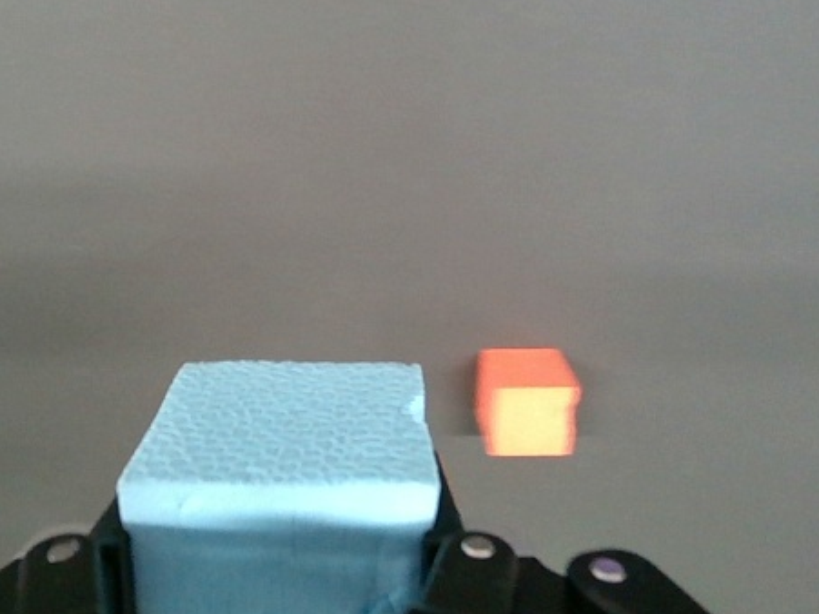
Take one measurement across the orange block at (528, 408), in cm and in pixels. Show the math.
Actual size ≈ 8.3 cm
Endpoints: (528, 349), (528, 455)
Size in pixels = 455 − 349 = 106 px
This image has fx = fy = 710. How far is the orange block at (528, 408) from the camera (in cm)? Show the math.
Distance = focal length × actual size / size in pixels = 710 × 8.3 / 106 = 55.6 cm
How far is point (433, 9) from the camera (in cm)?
49.5
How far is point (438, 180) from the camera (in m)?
0.54
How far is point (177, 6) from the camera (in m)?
0.50
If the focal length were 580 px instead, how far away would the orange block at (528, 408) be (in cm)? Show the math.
Distance = focal length × actual size / size in pixels = 580 × 8.3 / 106 = 45.4 cm
